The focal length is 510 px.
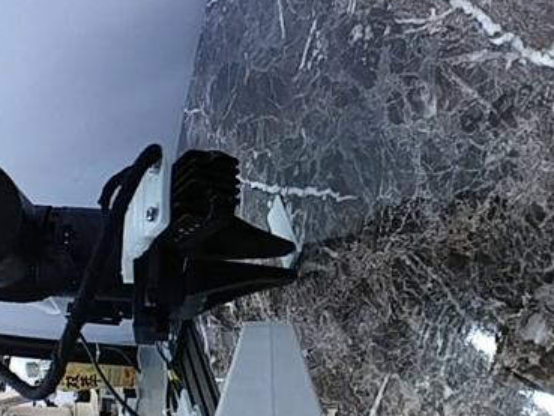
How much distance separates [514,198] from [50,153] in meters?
0.74

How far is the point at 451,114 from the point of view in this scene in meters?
0.21

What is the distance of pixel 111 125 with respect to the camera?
0.77 m

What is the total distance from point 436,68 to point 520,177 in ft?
0.24

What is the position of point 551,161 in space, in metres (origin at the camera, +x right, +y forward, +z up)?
(0.093, 0.157, 0.015)

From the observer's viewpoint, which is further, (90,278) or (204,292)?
(204,292)

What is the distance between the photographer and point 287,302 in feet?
1.13

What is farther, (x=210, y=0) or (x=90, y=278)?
(x=210, y=0)

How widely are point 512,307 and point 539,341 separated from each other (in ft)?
0.06

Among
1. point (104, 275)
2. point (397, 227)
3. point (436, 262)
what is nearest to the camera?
point (436, 262)

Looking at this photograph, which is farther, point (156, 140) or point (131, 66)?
point (156, 140)

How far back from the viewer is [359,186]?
275mm

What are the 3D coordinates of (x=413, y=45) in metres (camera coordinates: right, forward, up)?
(0.067, 0.237, 0.079)

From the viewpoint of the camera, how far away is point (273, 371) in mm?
110

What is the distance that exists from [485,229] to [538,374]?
59mm

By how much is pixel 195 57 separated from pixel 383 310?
59.0 centimetres

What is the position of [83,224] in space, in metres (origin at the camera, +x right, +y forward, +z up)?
(-0.111, 0.281, -0.010)

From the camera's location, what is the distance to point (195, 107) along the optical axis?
0.68 meters

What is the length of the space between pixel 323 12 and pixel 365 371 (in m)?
0.23

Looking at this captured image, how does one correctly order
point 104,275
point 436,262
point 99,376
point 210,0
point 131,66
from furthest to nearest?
point 99,376 → point 131,66 → point 210,0 → point 104,275 → point 436,262

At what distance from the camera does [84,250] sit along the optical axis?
0.906 ft

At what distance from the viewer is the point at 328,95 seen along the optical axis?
0.32 metres

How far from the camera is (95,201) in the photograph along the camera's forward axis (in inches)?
31.56
